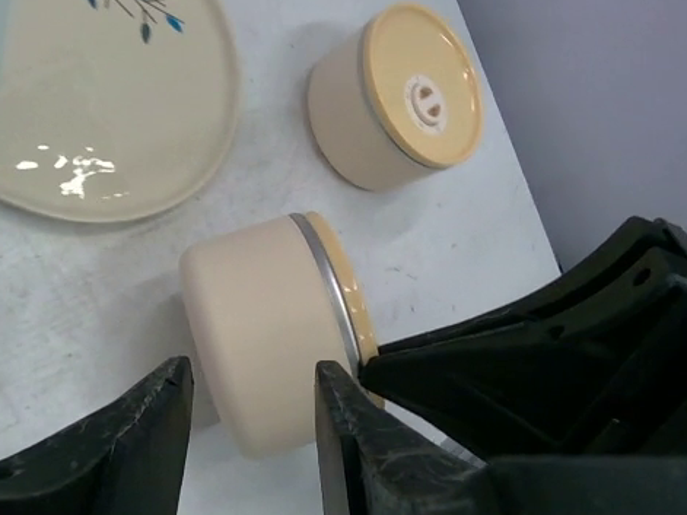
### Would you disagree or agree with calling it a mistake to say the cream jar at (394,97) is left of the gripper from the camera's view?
agree

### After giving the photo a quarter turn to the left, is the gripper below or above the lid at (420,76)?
below

